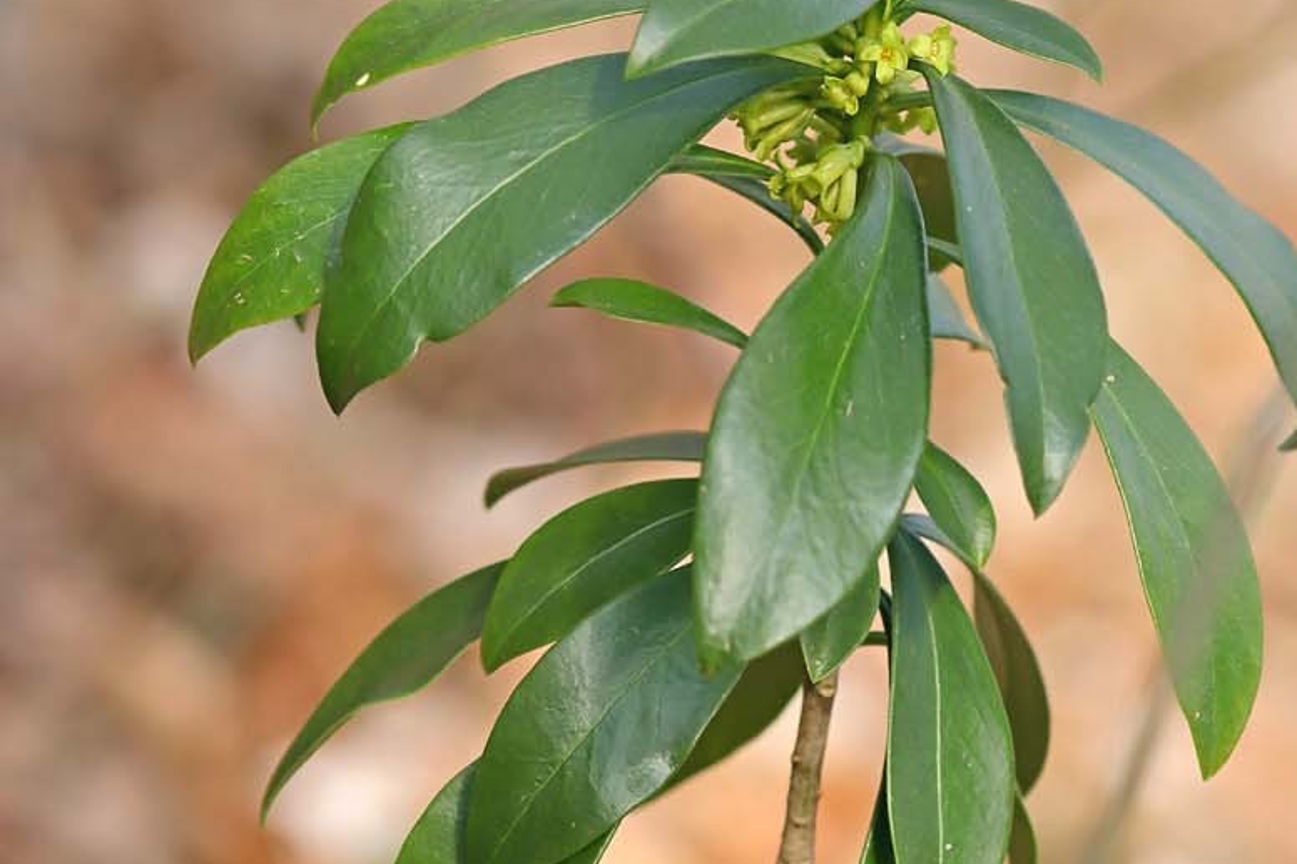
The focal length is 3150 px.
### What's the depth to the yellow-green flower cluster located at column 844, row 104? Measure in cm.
55.7 centimetres

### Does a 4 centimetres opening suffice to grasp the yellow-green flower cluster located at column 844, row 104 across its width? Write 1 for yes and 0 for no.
1

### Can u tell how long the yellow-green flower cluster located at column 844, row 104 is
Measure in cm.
4.2 centimetres

